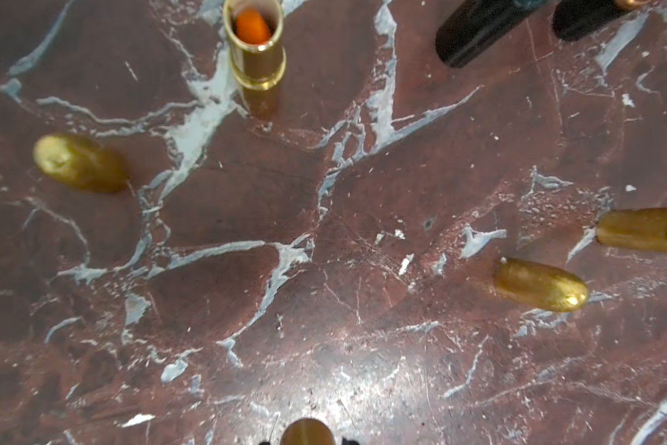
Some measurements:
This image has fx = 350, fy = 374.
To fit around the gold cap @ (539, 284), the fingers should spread 2 centimeters.
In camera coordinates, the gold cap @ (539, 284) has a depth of 15 centimeters.
